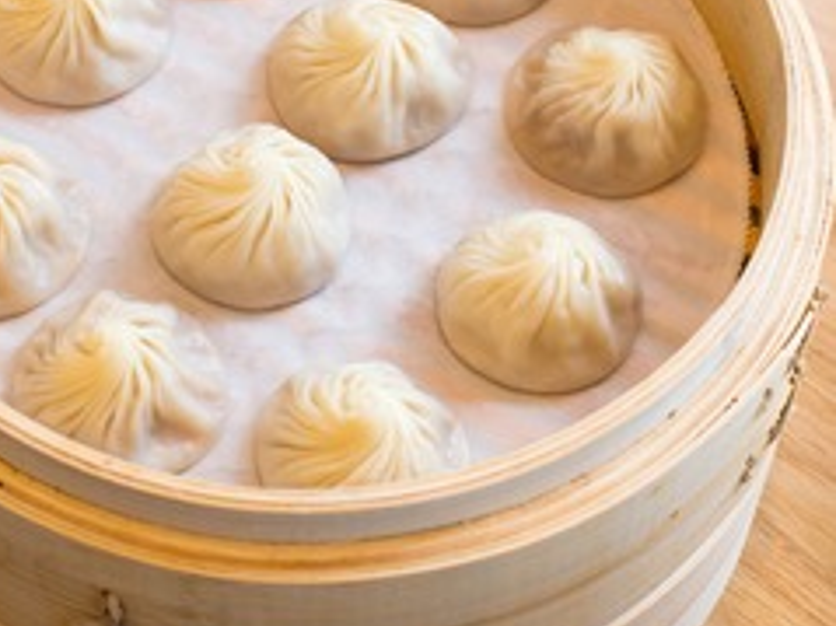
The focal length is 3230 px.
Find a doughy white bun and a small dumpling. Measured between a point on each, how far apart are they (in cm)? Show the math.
Doughy white bun: at (355, 431), depth ≈ 71.0 cm
Small dumpling: at (124, 382), depth ≈ 72.3 cm
Gap in the image plane ≈ 5.2 cm
Depth gap = 72.3 − 71.0 = 1.3 cm
Straight-line distance = √(gap in the image plane² + depth gap²) = √(5.2² + 1.3²) = 5.4 cm
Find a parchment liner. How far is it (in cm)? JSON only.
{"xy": [383, 194], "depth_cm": 78.6}
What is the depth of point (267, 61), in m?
0.814
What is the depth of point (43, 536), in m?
0.677
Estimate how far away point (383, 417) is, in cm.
71.3
